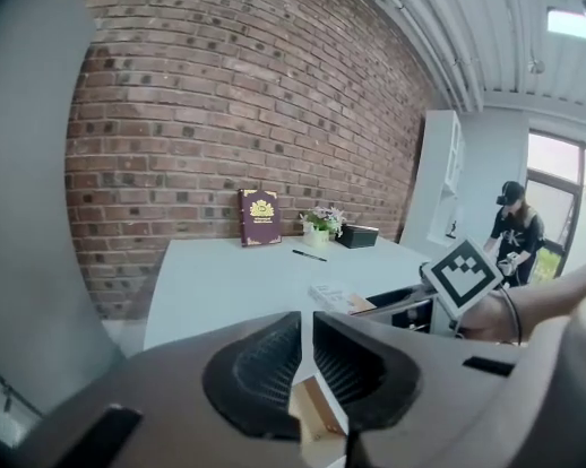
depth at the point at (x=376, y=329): 77 mm
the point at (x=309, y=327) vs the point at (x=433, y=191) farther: the point at (x=433, y=191)
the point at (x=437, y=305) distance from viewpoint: 136 mm
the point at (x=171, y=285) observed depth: 373 mm
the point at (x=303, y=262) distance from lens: 611 mm
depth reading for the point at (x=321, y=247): 770 mm
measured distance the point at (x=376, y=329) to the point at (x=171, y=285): 465 mm
